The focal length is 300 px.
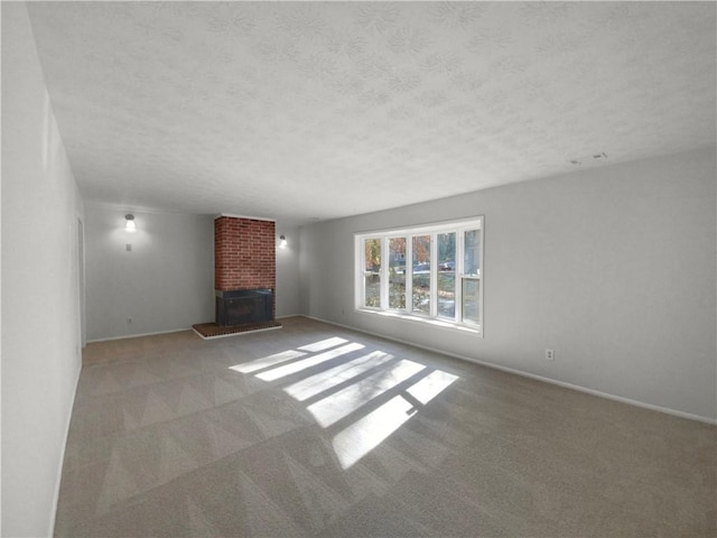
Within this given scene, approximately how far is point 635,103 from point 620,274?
178 centimetres

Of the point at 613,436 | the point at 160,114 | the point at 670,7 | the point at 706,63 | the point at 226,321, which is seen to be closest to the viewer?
the point at 670,7

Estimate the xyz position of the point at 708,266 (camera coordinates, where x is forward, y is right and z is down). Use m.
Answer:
(2.61, 3.00, -0.02)

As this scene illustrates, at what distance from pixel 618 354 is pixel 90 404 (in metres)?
5.22

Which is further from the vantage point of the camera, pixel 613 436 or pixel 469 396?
pixel 469 396

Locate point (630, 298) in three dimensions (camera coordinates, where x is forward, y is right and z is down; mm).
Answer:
(2977, 2653, 290)

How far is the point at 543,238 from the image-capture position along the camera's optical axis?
3.53 metres

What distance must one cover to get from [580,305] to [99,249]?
7.13 meters

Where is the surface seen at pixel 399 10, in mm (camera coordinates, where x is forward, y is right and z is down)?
(1190, 160, -1009)

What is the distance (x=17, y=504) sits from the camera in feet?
3.24

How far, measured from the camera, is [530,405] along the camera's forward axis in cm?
296

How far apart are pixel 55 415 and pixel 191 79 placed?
7.08ft

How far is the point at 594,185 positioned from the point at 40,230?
4.41 meters

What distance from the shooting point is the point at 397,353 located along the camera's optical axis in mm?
4555

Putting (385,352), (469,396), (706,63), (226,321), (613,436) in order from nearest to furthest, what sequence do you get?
(706,63), (613,436), (469,396), (385,352), (226,321)

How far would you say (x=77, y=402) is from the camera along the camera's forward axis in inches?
116

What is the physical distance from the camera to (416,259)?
536 cm

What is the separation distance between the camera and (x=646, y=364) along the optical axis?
290 cm

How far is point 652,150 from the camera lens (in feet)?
8.76

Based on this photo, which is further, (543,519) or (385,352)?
(385,352)

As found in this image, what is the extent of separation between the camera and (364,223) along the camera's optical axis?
5926 millimetres

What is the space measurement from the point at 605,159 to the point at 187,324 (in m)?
7.04

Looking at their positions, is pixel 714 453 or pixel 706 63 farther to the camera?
pixel 714 453
